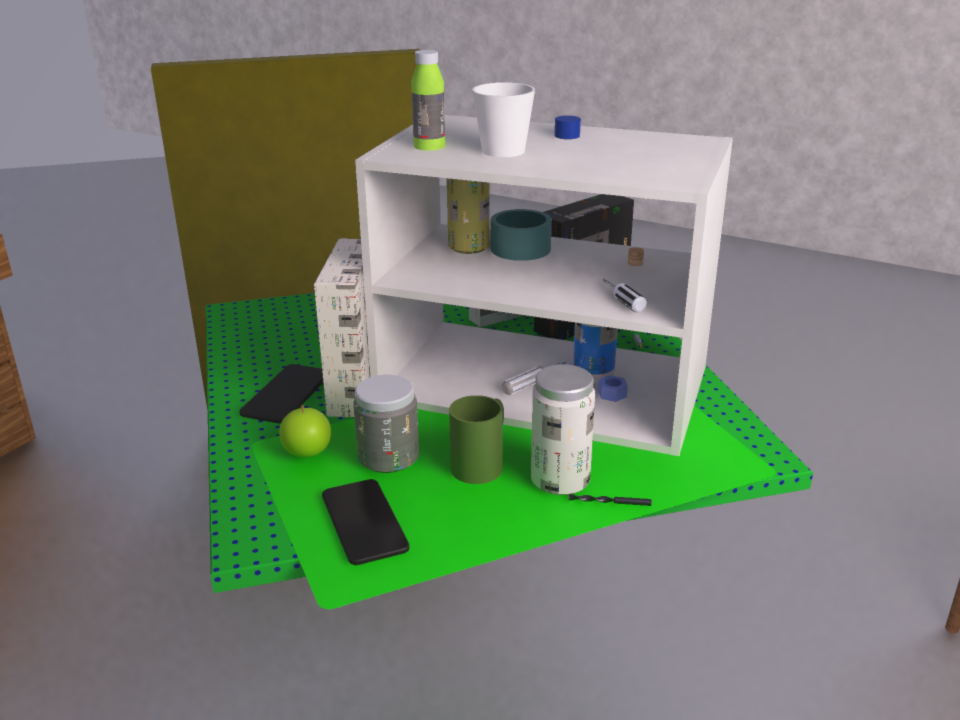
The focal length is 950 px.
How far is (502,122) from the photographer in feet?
4.023

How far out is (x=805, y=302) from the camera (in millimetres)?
3574

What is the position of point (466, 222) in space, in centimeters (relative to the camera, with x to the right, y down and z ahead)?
(-2.0, -20.3, 140.0)

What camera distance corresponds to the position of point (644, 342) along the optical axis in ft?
5.195

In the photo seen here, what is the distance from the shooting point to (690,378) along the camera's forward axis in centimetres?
127.2

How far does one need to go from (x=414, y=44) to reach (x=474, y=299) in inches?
142.65

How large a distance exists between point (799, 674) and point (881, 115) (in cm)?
251.7

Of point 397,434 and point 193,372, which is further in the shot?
point 193,372

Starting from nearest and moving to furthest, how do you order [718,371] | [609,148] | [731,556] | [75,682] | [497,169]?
[497,169] → [609,148] → [75,682] → [731,556] → [718,371]

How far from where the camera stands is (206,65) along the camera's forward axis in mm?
2295

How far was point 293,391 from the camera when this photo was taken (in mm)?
1431

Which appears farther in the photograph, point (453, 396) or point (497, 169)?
point (453, 396)

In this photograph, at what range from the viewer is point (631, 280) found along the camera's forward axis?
1.337 meters

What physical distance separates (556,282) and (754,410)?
5.702 ft

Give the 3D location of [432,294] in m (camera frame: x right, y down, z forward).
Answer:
(-0.065, -0.090, 1.301)

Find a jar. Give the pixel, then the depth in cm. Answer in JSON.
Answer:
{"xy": [386, 423], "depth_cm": 121.3}

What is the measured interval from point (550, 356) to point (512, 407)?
17.0 cm

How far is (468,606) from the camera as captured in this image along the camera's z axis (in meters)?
2.148
